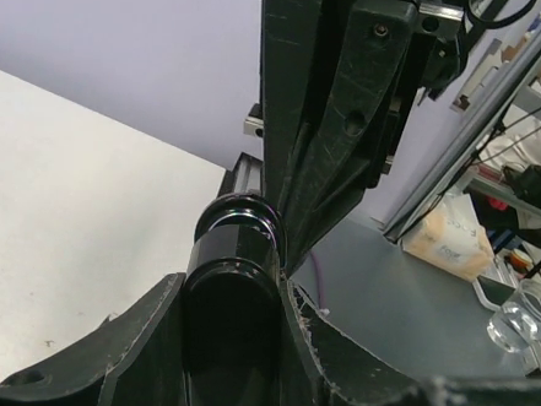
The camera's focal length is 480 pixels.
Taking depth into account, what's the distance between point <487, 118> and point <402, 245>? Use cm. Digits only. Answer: 25.0
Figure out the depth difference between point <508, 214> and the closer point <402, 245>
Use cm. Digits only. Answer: 58.0
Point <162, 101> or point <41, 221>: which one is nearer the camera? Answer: point <41, 221>
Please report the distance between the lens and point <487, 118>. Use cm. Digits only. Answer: 72.6
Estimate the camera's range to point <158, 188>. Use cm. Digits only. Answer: 68.8
